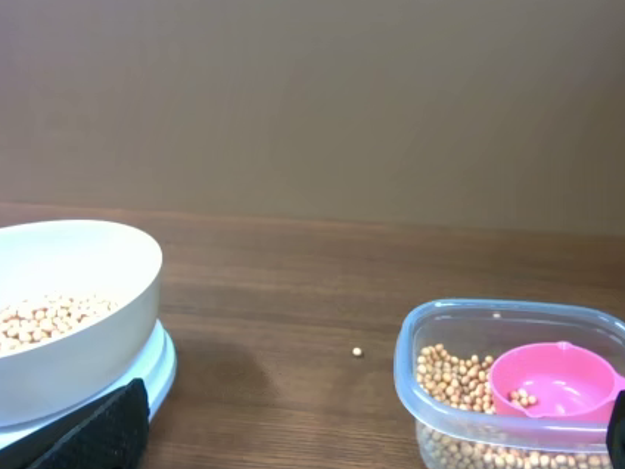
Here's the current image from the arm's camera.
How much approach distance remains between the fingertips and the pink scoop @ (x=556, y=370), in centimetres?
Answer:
17.7cm more.
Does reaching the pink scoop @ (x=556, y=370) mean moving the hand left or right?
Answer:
It's right for the pink scoop @ (x=556, y=370).
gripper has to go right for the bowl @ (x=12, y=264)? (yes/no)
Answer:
no
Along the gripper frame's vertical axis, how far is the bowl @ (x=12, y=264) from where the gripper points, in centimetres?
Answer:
Shift 9.2cm down.
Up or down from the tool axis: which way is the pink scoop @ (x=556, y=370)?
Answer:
The gripper should go down.
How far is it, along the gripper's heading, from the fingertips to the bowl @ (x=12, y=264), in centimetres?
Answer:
Around 23.4cm to go.
